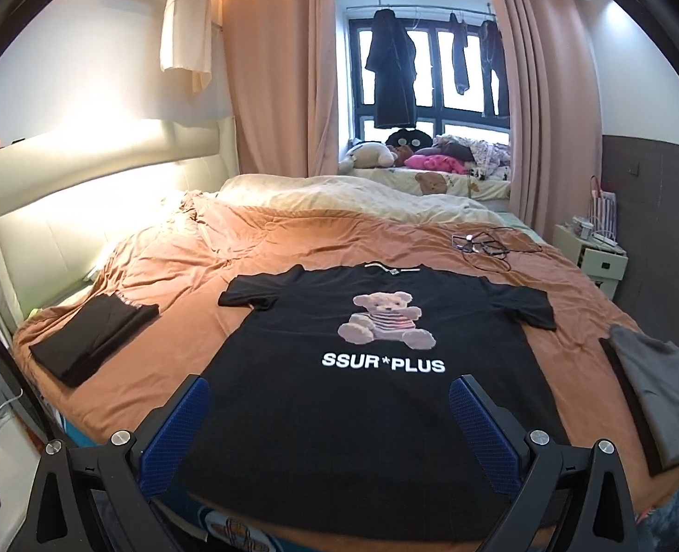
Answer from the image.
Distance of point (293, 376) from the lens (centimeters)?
The camera is 43.3 cm from point (293, 376).
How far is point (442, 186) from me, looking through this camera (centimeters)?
Somewhere near 179.0 cm.
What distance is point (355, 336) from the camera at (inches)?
20.4 in or so.
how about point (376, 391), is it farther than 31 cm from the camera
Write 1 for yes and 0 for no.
1
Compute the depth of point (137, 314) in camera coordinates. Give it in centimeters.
Roughly 56.9 cm from the viewpoint.
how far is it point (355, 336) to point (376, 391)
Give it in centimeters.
Around 13.8 cm.
